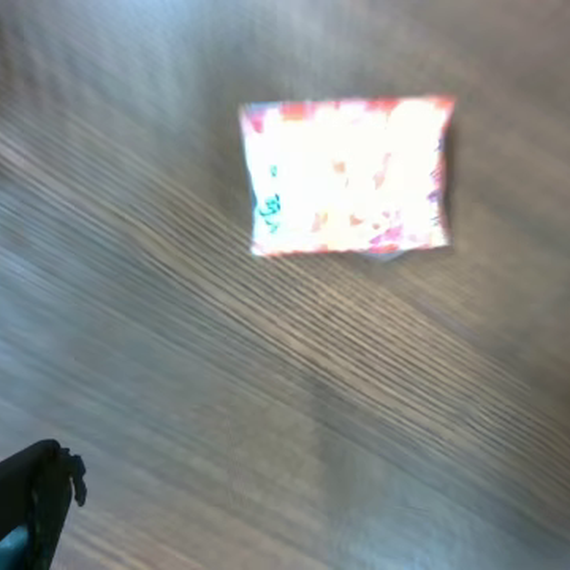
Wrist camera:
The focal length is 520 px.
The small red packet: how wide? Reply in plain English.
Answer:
My estimate is 7.8 centimetres.
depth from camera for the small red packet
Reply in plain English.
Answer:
It's roughly 20.8 centimetres from the lens.
